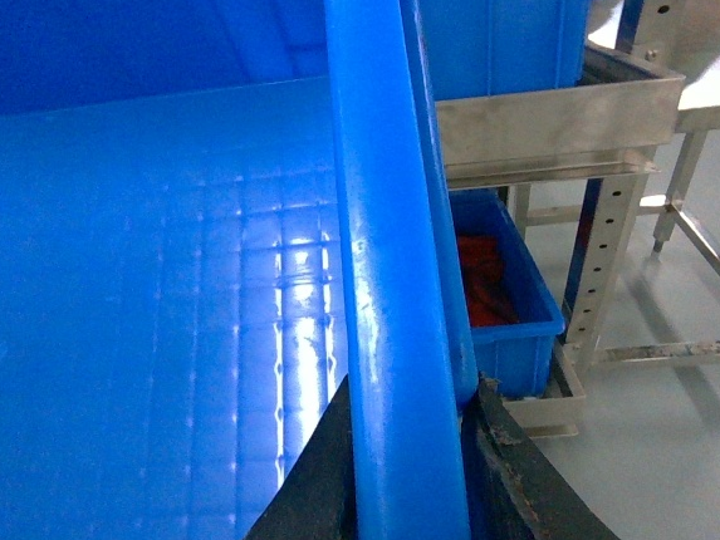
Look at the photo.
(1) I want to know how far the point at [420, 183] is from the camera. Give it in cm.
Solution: 8.4 centimetres
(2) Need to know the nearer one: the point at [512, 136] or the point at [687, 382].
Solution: the point at [512, 136]
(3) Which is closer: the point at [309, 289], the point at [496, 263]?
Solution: the point at [309, 289]
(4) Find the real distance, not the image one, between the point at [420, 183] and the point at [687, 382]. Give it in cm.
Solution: 127.3 centimetres
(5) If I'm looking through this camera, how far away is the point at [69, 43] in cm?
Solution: 25.4 centimetres
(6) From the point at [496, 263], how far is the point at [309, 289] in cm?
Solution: 88.5 centimetres
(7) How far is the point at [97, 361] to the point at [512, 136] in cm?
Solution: 45.6 centimetres
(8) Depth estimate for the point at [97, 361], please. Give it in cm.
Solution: 24.5 centimetres
